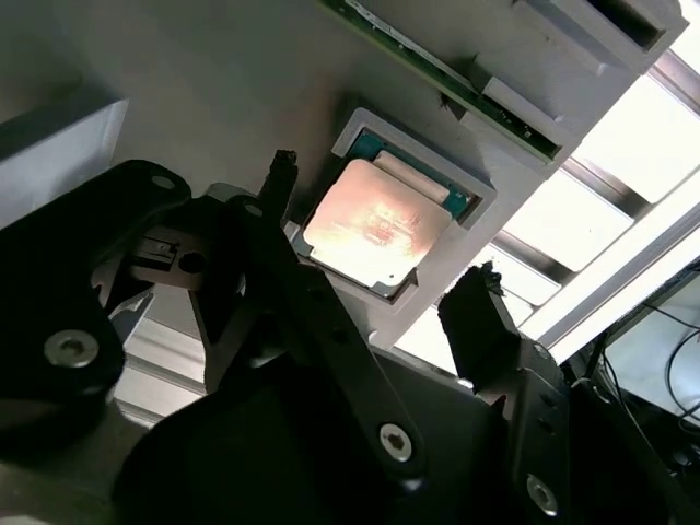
[request] Tell me how far it is between the spot at column 42, row 273 and the fixture at column 220, row 76.
[reply] Around 3.8 inches.
[request] Quick one: the cpu at column 377, row 229 nearer the lens than the spot at column 295, row 286?
[reply] no
[request] closer one? the spot at column 213, row 228 / the fixture at column 220, row 76
[reply] The spot at column 213, row 228, I think.
[request] how much farther is the spot at column 562, row 70 compared to the spot at column 42, row 273
[reply] Approximately 2.8 inches.
[request] The spot at column 422, row 499 — depth?
[reply] Roughly 2.4 inches from the viewpoint.
